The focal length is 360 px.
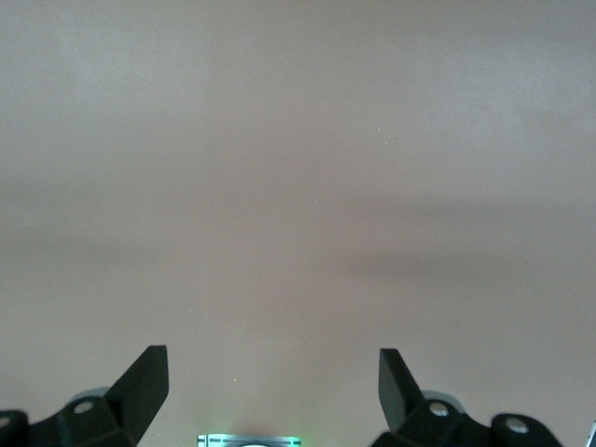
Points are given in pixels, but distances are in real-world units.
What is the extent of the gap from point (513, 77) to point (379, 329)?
43.5 cm

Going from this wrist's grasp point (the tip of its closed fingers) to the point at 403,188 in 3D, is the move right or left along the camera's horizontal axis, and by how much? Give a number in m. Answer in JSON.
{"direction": "right", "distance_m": 0.168}

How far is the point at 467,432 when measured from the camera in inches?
3.95

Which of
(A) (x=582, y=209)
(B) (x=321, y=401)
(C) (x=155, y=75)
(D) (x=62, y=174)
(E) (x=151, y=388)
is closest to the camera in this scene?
(E) (x=151, y=388)

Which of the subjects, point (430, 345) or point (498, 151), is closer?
point (498, 151)

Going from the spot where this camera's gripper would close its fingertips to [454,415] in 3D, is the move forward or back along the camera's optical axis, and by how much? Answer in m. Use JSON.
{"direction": "back", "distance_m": 0.063}

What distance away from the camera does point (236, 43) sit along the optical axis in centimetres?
48.2

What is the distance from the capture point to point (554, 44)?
49.3cm

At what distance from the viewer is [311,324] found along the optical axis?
0.610m

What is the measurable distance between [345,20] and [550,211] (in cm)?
42.8

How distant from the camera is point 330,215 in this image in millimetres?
556

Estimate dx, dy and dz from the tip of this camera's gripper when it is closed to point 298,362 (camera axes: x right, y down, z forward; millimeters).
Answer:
(7, 182, 468)

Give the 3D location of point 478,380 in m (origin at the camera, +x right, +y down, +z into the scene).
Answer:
(0.324, 0.284, 0.652)

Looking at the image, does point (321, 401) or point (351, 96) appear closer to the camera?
point (351, 96)

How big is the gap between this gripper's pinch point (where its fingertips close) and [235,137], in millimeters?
408

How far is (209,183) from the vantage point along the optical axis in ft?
1.760

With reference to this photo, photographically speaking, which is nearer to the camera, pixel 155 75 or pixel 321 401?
pixel 155 75

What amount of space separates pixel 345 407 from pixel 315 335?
16.5 centimetres

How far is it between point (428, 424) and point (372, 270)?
0.493m

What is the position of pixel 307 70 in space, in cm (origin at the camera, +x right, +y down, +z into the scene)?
(1.0, -21.3, 49.5)

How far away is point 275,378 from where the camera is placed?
0.640 meters

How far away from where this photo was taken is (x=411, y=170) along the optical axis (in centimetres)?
53.9

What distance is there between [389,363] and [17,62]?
1.980ft

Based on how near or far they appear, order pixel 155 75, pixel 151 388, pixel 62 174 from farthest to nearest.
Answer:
pixel 62 174 > pixel 155 75 > pixel 151 388

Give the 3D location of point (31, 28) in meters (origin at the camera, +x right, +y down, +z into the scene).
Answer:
(-0.353, -0.258, 0.469)

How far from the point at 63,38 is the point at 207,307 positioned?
43.4cm

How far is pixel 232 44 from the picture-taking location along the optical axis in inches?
18.99
